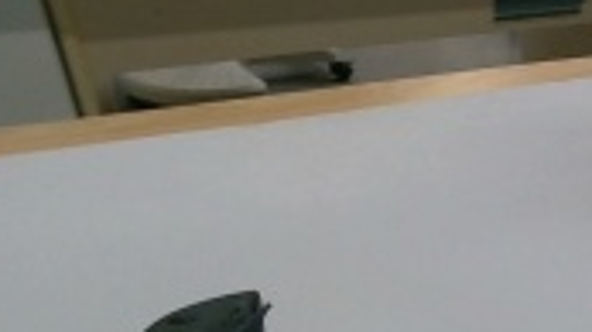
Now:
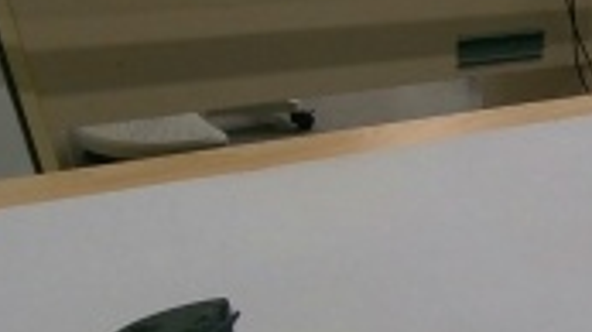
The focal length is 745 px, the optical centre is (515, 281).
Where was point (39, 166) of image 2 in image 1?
[80, 110]
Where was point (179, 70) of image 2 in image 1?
[216, 17]
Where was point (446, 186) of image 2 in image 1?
[443, 145]
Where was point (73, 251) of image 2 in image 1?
[74, 198]
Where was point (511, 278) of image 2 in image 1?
[491, 240]
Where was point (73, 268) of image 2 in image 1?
[72, 215]
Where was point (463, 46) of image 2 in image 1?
out of view
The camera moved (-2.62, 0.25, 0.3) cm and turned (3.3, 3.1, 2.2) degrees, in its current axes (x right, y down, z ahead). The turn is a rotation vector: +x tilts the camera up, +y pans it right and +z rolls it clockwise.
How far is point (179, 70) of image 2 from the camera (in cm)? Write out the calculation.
In image 1: (216, 17)
Lens distortion: small
Without the rotation = (216, 17) rotated by (-3.3, -3.1, -2.2) degrees = (165, 71)
Shift in x = 165 - 179 = -14 px
Pixels from centre = 165 - 515 = -350 px
Depth = (focal length · move right - pixels from centre · move ahead) / shift = (745 · (-2.62) - (-350) · 0.3) / (-14) = (-1951.9 - (-105)) / (-14) = -1846.9 / (-14) = 131.9 cm
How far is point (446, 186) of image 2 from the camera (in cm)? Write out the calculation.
In image 1: (443, 145)
Lens distortion: small
Without the rotation = (443, 145) rotated by (-3.3, -3.1, -2.2) degrees = (399, 192)
Shift in x = 399 - 446 = -47 px
Pixels from centre = 399 - 515 = -116 px
Depth = (focal length · move right - pixels from centre · move ahead) / shift = (745 · (-2.62) - (-116) · 0.3) / (-47) = (-1951.9 - (-34.8)) / (-47) = -1917.1 / (-47) = 40.8 cm
